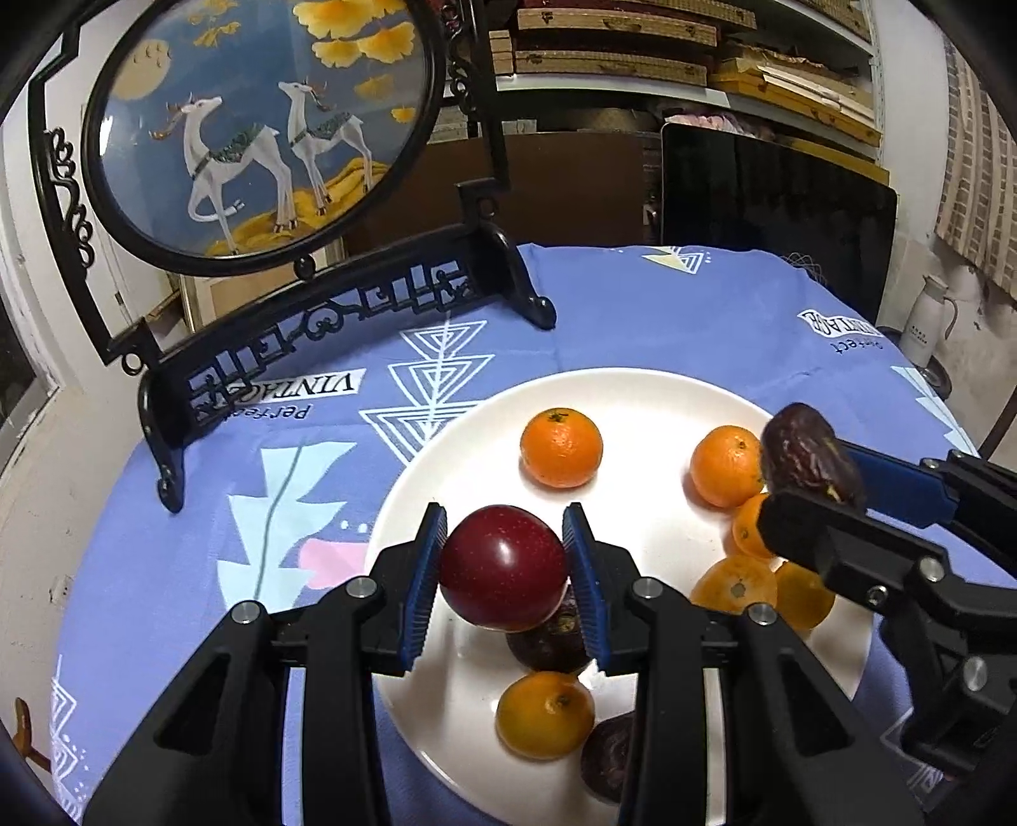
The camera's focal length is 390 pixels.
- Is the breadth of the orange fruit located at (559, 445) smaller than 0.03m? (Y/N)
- N
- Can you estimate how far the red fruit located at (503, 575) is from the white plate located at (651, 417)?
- 0.173m
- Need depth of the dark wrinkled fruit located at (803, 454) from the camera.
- 0.077m
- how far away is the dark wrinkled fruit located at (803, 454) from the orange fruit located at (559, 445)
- 0.130m
